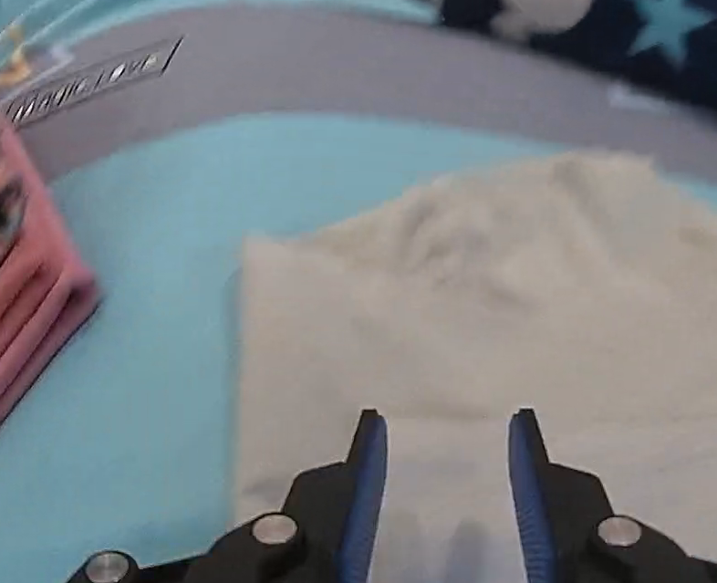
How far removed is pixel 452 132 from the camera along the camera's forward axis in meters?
0.242

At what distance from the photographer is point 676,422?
0.165m

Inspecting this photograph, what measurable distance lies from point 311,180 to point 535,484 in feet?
0.532

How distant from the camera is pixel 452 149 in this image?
23.2 cm

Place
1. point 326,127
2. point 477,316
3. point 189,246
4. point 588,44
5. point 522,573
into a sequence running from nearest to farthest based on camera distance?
point 522,573 < point 477,316 < point 189,246 < point 326,127 < point 588,44

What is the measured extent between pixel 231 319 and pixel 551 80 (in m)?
0.222

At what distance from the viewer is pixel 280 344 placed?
172 mm

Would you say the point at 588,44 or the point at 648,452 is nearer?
the point at 648,452

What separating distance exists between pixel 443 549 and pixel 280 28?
298 millimetres

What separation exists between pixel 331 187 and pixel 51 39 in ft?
1.132

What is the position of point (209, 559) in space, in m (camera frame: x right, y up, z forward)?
(-0.023, -0.039, 0.074)

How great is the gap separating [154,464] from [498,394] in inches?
4.34

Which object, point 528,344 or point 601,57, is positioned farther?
point 601,57

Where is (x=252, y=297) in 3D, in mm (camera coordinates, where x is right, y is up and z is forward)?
(-35, -2, 180)

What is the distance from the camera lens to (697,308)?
193 mm

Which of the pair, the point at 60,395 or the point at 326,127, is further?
the point at 326,127

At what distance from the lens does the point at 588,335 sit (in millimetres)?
182

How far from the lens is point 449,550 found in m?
0.140

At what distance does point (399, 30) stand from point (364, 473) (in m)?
0.291

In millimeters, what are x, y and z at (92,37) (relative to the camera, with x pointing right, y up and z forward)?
(-213, 191, 368)

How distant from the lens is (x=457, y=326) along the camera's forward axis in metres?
0.180

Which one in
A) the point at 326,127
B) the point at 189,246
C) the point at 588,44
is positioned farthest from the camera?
the point at 588,44

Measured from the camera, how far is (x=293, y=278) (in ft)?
0.608
